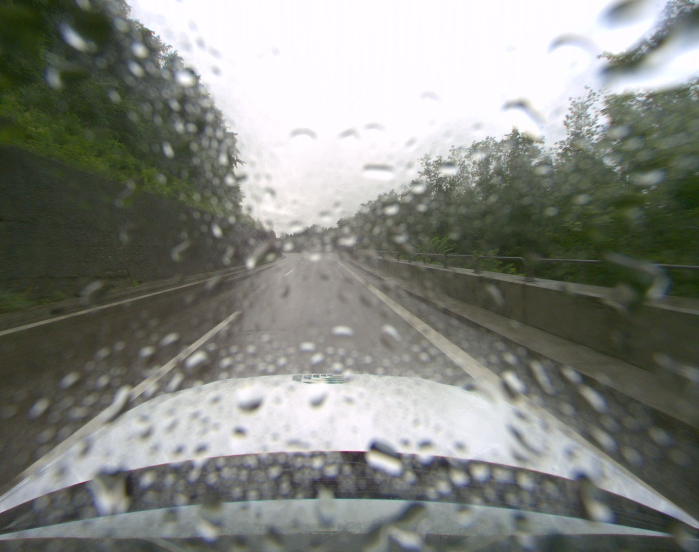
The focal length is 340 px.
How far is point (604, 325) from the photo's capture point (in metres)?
4.60

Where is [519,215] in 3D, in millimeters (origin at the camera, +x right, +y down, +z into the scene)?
(9568, -3509, 20145)

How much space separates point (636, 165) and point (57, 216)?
16.0 metres

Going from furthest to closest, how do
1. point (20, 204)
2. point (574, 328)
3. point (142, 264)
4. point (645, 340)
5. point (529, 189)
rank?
point (529, 189) > point (142, 264) > point (20, 204) > point (574, 328) > point (645, 340)

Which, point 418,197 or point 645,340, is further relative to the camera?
point 418,197

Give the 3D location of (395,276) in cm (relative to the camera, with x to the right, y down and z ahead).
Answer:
(199, -1, 1552)

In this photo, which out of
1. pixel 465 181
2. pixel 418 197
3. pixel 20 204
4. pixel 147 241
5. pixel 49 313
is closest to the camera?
pixel 49 313

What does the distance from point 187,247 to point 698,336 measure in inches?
825

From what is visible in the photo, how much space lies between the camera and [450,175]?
55752mm

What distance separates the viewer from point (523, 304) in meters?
6.20

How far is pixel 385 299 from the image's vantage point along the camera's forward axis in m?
9.97

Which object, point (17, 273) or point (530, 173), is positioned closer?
point (17, 273)

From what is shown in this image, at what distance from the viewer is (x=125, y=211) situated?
13.9m

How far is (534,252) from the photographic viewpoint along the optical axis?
1877 centimetres

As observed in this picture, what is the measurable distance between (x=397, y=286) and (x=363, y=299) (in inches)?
1046

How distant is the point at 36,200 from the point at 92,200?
2.71m

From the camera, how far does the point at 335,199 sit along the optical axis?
37.8 meters

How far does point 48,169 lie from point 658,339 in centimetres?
1486

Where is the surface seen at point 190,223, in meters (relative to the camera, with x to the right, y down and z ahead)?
(-10.70, -3.44, 21.39)

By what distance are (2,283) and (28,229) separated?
6.28 feet

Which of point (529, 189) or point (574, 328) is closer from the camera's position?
point (574, 328)

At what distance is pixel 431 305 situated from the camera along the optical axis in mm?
8707

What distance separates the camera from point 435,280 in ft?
34.8
